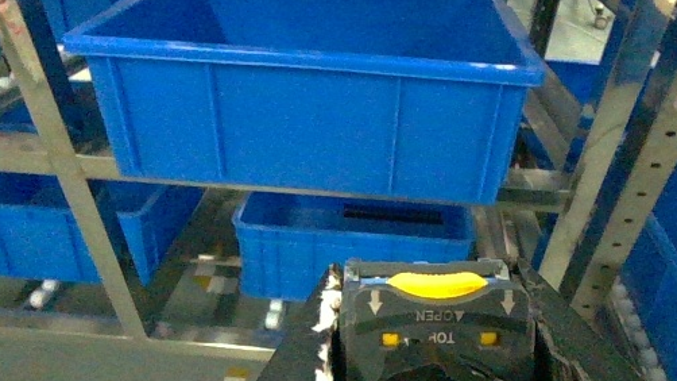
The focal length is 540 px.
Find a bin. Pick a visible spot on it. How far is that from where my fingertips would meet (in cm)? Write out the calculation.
Where the fingertips would meet: at (424, 281), depth ≈ 10.0 cm
Bin: at (305, 99), depth ≈ 54.9 cm
Forward = object depth − fingertip depth = 54.9 − 10.0 = 44.9 cm
Right of the fingertips ≈ -8.1 cm
Down from the fingertips ≈ -8.3 cm
Straight-line distance = √(forward² + right² + down²) = √(44.9² + (-8.1)² + (-8.3)²) = 46.4 cm
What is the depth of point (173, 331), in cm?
97.4
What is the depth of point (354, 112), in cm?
55.6
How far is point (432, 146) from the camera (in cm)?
57.6
